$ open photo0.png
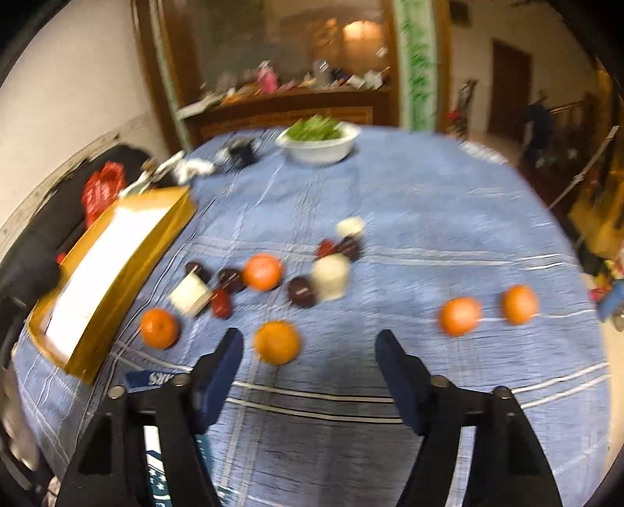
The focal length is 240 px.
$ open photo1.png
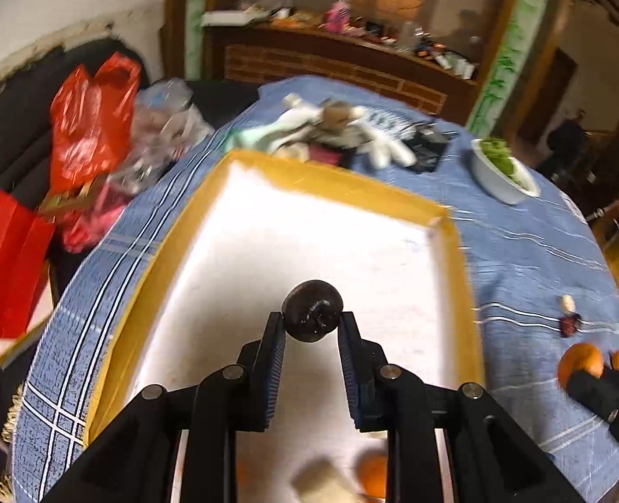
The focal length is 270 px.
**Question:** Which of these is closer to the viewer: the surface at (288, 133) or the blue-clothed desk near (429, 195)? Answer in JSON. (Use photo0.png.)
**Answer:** {"result": "blue-clothed desk near (429, 195)"}

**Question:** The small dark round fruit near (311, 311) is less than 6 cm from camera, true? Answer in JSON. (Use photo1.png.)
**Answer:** {"result": false}

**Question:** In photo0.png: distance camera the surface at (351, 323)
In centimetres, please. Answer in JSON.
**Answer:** {"result_cm": 19.0}

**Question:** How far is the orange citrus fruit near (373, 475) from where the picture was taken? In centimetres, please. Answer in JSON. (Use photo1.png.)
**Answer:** {"result_cm": 12.3}

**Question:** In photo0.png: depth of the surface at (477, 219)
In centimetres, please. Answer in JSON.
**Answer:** {"result_cm": 25.8}

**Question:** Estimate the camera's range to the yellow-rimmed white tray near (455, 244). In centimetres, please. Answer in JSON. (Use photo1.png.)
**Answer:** {"result_cm": 22.8}

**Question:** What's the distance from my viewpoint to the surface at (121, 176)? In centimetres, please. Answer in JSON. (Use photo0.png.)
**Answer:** {"result_cm": 65.4}

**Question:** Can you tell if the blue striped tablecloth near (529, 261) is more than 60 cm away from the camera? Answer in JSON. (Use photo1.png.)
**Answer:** {"result": false}

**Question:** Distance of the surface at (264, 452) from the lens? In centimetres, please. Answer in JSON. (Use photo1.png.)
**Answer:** {"result_cm": 13.3}

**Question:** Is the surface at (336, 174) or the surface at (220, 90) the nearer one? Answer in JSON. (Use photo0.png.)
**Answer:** {"result": "surface at (336, 174)"}

